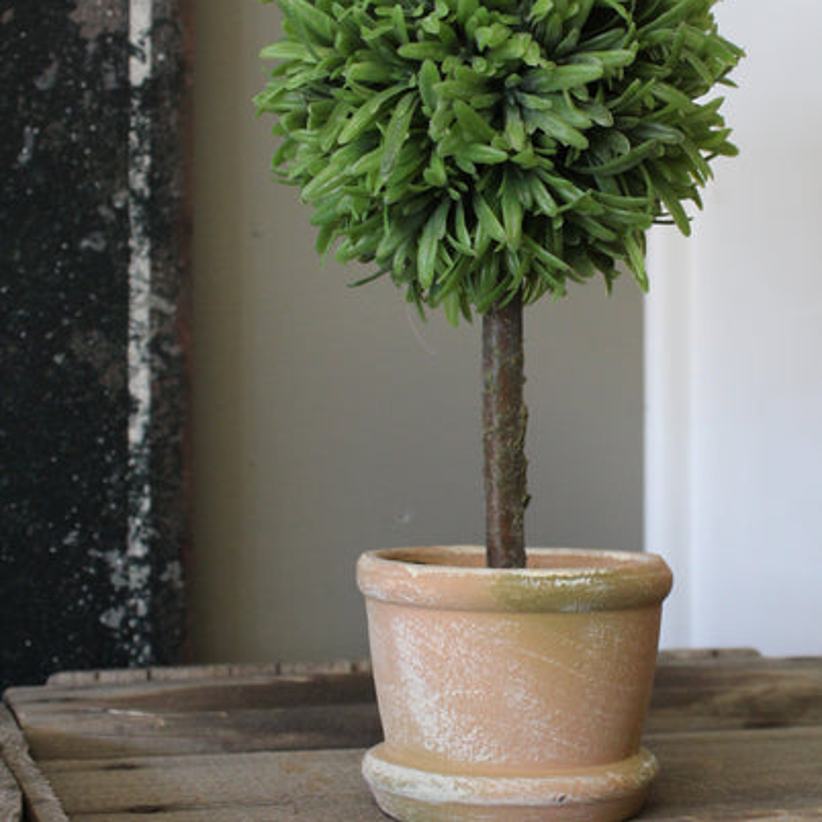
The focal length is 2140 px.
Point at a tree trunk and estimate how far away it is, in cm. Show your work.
Pixel: (504, 436)
Opposite edges: (504, 305), (506, 565)
Span in the image = √((506 − 504)² + (565 − 305)²) = 260 px
Physical span ≈ 8.3 cm
Depth = focal length × physical span ÷ span in the image = 2140 × 8.3 ÷ 260 = 68.3 cm
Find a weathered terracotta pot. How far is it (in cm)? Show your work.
Pixel: (512, 686)
Opposite edges: (369, 751), (655, 636)
Span in the image = √((655 − 369)² + (751 − 636)²) = 308 px
Physical span ≈ 9.3 cm
Depth = focal length × physical span ÷ span in the image = 2140 × 9.3 ÷ 308 = 64.6 cm
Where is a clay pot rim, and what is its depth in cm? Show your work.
Pixel: (516, 581)
Opposite edges: (356, 573), (671, 581)
Span in the image = √((671 − 356)² + (581 − 573)²) = 315 px
Physical span ≈ 9.5 cm
Depth = focal length × physical span ÷ span in the image = 2140 × 9.5 ÷ 315 = 64.5 cm
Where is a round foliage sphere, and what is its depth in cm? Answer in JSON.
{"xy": [495, 74], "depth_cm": 63.4}
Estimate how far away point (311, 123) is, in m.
0.67
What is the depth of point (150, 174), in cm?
97.6
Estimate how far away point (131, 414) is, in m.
0.97
